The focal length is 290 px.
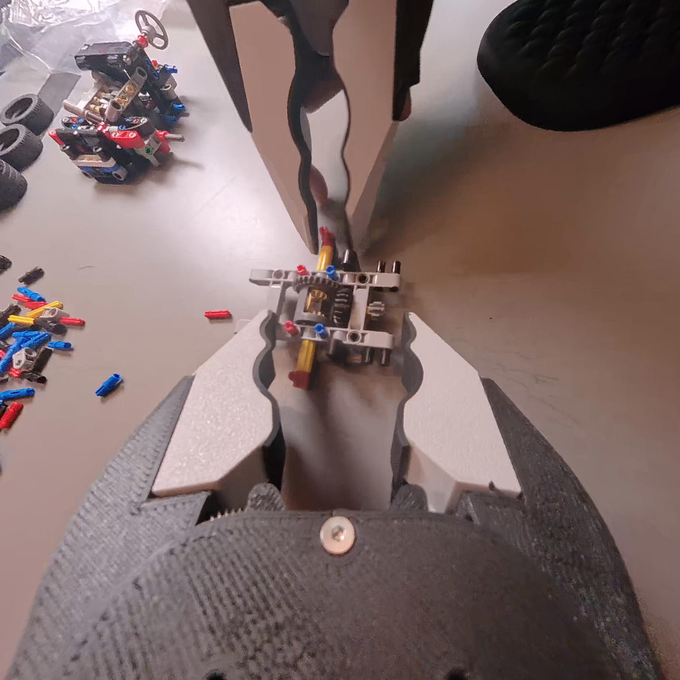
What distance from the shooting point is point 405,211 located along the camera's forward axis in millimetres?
184

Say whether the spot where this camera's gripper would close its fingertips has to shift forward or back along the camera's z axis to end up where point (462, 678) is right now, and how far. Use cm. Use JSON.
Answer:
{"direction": "back", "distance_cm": 11.6}

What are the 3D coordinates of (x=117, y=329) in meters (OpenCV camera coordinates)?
(-0.146, -0.007, 0.187)

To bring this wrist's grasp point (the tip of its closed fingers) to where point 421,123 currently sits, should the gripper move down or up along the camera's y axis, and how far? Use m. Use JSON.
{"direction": "up", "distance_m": 0.143}

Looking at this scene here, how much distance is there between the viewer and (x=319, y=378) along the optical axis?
156mm

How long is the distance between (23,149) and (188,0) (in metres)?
0.272

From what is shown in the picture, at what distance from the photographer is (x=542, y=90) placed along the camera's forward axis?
0.589 ft

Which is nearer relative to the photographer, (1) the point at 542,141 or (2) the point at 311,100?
(2) the point at 311,100

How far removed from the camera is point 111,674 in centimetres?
3.7

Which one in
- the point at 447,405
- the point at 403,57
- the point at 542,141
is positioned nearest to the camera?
the point at 447,405

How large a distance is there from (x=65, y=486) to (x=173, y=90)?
0.310 meters

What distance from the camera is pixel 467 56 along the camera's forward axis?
222 mm

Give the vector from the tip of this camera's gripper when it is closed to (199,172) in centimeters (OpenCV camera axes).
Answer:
(-11.1, -11.8, 7.4)

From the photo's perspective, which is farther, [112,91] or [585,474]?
[112,91]

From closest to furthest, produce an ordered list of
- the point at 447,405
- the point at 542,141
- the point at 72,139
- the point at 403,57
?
the point at 447,405 < the point at 403,57 < the point at 542,141 < the point at 72,139

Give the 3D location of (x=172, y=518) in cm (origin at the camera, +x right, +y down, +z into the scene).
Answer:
(-3.3, 3.5, 5.6)

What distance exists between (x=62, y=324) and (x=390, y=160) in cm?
25.0

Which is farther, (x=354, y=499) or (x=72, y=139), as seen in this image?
(x=72, y=139)

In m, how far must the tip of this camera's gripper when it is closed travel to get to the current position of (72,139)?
0.253

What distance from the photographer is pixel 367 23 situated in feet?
0.360

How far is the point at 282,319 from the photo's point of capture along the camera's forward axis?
0.169m

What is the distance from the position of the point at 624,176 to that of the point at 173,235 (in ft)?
0.956

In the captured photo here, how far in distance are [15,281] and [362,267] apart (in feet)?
0.866

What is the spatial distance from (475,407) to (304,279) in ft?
0.327

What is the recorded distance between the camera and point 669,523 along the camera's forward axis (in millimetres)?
113

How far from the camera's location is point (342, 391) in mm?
151

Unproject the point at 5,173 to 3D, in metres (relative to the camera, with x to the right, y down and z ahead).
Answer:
(-0.281, -0.140, 0.240)
